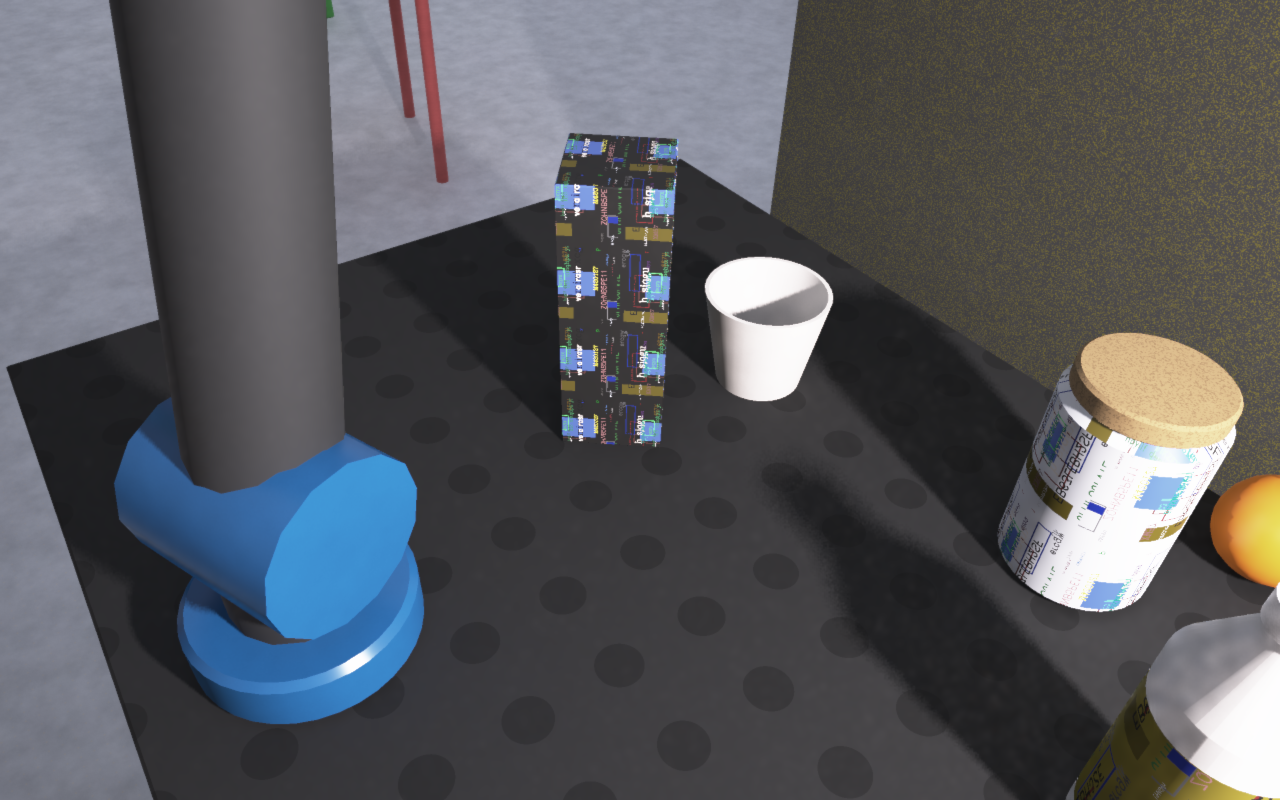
How far back from the lens is the jar at pixel (1117, 468)?
(A) 1.28 metres
(B) 0.78 metres
(C) 0.48 metres
=> C
What's the distance to the box at pixel (614, 284) from the camera position?
(A) 0.35 metres
(B) 0.56 metres
=> B
What distance separates the cup at pixel (770, 302) from the camera?
(A) 0.71 metres
(B) 1.07 metres
=> A
How far apart are pixel (1157, 376) and the box at pixel (614, 284) in real space, point to point?
(A) 0.30 metres
(B) 0.14 metres
=> A
0.2 metres — is pixel (1157, 376) closer than that to the camera?
(A) Yes
(B) No
=> B
